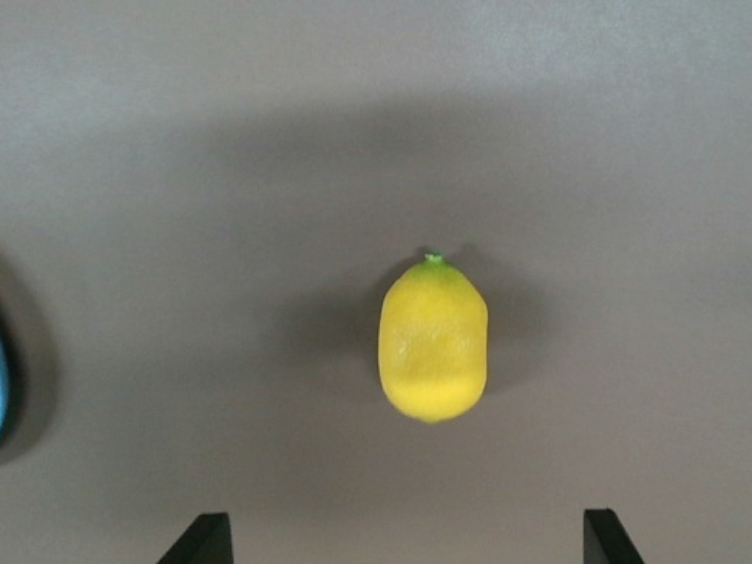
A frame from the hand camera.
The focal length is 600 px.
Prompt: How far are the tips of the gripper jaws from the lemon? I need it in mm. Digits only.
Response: 144

